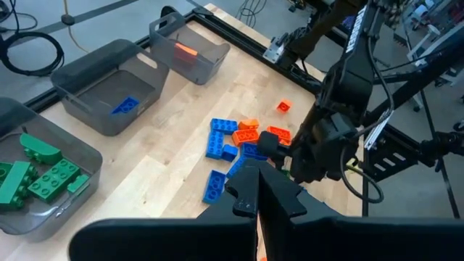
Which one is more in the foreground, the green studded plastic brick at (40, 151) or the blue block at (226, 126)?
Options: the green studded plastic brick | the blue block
the green studded plastic brick
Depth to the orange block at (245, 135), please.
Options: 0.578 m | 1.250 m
0.578 m
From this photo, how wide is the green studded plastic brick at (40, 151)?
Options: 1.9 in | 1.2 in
1.2 in
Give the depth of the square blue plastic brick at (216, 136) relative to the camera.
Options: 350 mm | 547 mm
547 mm
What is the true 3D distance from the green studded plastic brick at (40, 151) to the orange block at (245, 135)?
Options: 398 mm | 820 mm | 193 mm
398 mm
